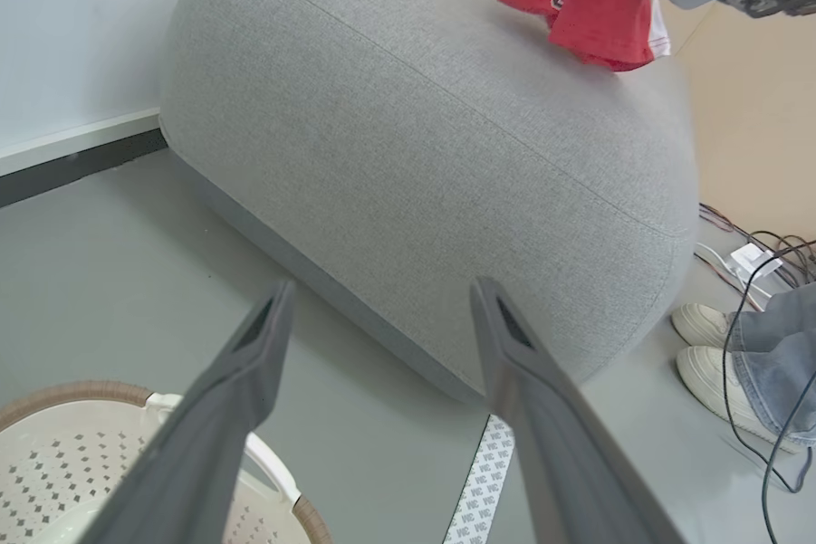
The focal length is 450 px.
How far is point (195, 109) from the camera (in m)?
0.46
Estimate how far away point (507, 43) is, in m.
0.41
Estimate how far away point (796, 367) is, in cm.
63.3
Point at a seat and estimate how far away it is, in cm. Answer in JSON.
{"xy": [433, 142], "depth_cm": 36.6}
